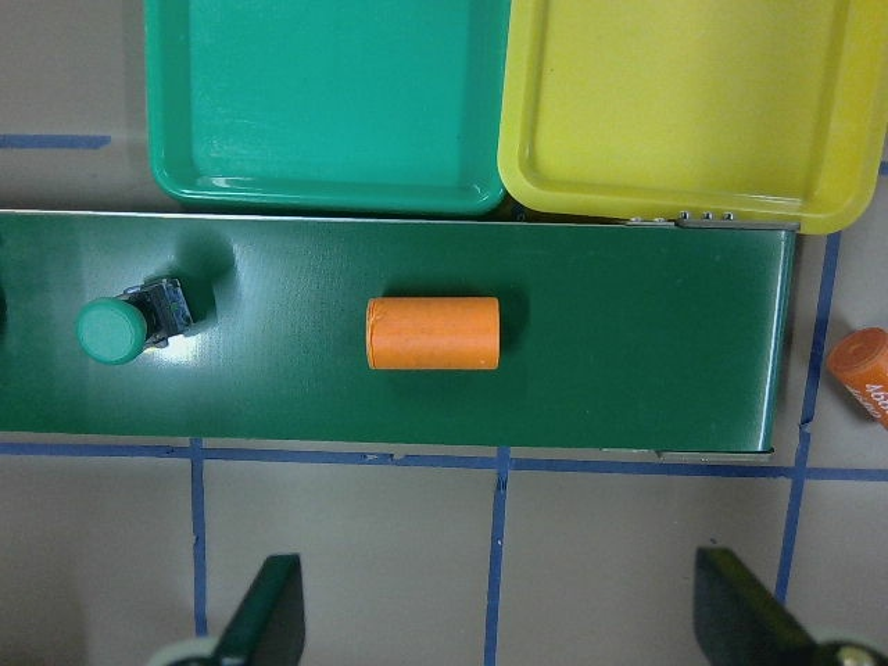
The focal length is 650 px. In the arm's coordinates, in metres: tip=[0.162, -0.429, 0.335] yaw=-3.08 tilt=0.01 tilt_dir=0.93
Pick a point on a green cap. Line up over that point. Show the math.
Green cap: pixel (113, 329)
Where the gripper would land: (469, 370)
Error right in the picture ~ -0.206 m
Error up in the picture ~ 0.039 m
Picture right, in the arm's axes = (cos(yaw), sin(yaw)) = (cos(-3.08), sin(-3.08)) = (-0.998, -0.062)
Picture up, in the arm's axes = (-sin(yaw), cos(yaw)) = (0.062, -0.998)
Move = error right * picture right + error up * picture up = -0.206 * (-0.998, -0.062) + 0.039 * (0.062, -0.998) = (0.208, -0.026) m
Target = tip + move = (0.162, -0.429) + (0.208, -0.026) = (0.370, -0.455) m
Distance to move = sqrt(0.208**2 + (-0.026)**2) = 0.210 m
Already lined up (within 0.02 m)? 0.210 >= 0.02, so no
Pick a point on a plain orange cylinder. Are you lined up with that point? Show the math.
Plain orange cylinder: pixel (414, 333)
Where the gripper would land: (469, 370)
Error right in the picture ~ -0.033 m
Error up in the picture ~ 0.031 m
Picture right, in the arm's axes = (cos(yaw), sin(yaw)) = (cos(-3.08), sin(-3.08)) = (-0.998, -0.062)
Picture up, in the arm's axes = (-sin(yaw), cos(yaw)) = (0.062, -0.998)
Move = error right * picture right + error up * picture up = -0.033 * (-0.998, -0.062) + 0.031 * (0.062, -0.998) = (0.035, -0.029) m
Target = tip + move = (0.162, -0.429) + (0.035, -0.029) = (0.197, -0.458) m
Distance to move = sqrt(0.035**2 + (-0.029)**2) = 0.045 m
Lined up (within 0.02 m)? 0.045 >= 0.02, so no
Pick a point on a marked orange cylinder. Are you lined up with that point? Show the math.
Marked orange cylinder: pixel (858, 360)
Where the gripper would land: (469, 370)
Error right in the picture ~ 0.288 m
Error up in the picture ~ -0.007 m
Picture right, in the arm's axes = (cos(yaw), sin(yaw)) = (cos(-3.08), sin(-3.08)) = (-0.998, -0.062)
Picture up, in the arm's axes = (-sin(yaw), cos(yaw)) = (0.062, -0.998)
Move = error right * picture right + error up * picture up = 0.288 * (-0.998, -0.062) + (-0.007) * (0.062, -0.998) = (-0.288, -0.011) m
Target = tip + move = (0.162, -0.429) + (-0.288, -0.011) = (-0.126, -0.440) m
Distance to move = sqrt((-0.288)**2 + (-0.011)**2) = 0.288 m
Lined up (within 0.02 m)? 0.288 >= 0.02, so no
